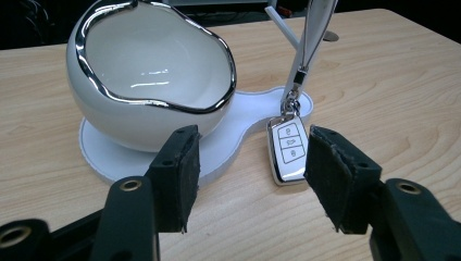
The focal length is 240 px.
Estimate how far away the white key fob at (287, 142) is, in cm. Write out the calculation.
Real span ~ 6.7 cm
Edge pixels: (287, 115), (287, 184)
Span in the image = 184 - 115 = 69 px
Distance from the camera = focal length * real span / span in the image = 240 * 6.7 / 69 = 23.3 cm
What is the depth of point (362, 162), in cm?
7.3
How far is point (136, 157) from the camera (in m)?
0.217
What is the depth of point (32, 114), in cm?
26.0
